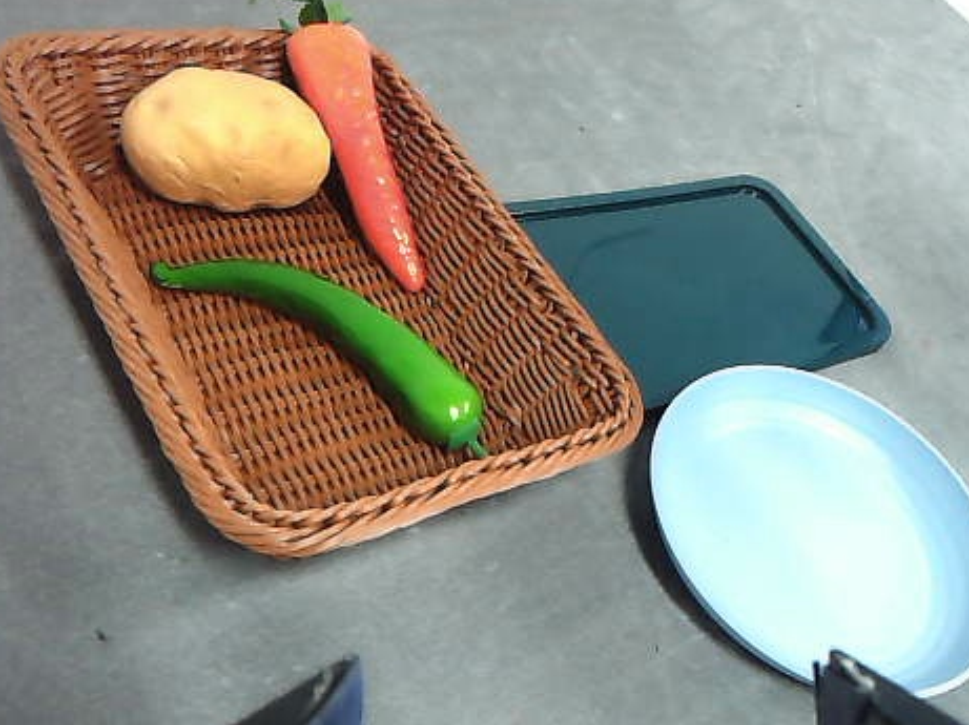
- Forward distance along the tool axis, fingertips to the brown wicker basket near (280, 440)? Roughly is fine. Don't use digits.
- twenty-eight centimetres
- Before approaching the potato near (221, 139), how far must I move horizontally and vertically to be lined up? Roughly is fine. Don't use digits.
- seventeen centimetres to the left and seven centimetres up
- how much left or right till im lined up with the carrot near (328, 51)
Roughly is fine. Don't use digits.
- thirteen centimetres to the left
